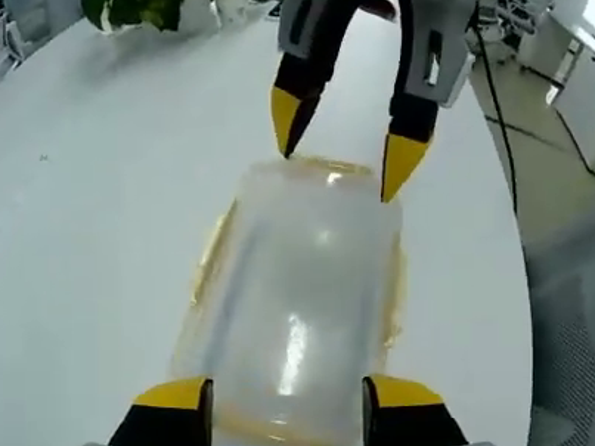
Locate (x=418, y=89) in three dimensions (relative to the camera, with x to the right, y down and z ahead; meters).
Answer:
(0.058, -0.065, 0.134)

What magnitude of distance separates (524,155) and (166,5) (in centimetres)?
190.6

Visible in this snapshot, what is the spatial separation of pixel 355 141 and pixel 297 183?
92 mm

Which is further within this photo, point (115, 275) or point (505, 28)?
point (505, 28)

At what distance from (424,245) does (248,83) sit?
1.026 ft

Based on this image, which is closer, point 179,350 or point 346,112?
point 179,350

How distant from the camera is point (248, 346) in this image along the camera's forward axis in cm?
21.4

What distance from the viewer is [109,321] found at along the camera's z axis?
0.217 metres

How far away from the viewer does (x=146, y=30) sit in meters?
0.563

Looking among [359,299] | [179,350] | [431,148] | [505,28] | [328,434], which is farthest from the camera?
[505,28]

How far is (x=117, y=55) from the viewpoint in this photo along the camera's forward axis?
0.492 metres

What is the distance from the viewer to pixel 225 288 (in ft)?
0.783

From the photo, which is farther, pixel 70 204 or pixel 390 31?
pixel 390 31

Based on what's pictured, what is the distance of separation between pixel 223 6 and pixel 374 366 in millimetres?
646

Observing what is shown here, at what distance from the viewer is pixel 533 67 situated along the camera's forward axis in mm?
2111

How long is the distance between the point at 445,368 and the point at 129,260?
0.279m

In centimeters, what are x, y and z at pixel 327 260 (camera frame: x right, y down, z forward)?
(2.4, 3.1, 25.4)

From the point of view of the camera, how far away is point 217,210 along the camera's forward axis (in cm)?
28.0

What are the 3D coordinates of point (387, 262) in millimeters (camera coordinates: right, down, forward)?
(76, 33, 255)

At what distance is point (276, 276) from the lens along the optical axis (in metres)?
0.246

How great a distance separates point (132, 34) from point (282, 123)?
650 mm

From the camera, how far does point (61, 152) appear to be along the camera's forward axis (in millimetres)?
332

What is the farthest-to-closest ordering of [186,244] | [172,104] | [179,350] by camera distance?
[172,104], [186,244], [179,350]
